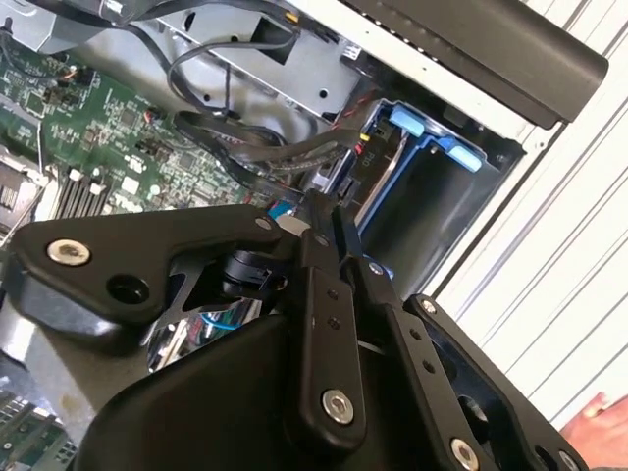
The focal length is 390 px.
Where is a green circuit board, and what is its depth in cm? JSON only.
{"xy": [101, 134], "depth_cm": 33.5}
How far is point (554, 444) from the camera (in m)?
0.08
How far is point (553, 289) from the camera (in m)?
0.35
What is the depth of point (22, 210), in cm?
35.9
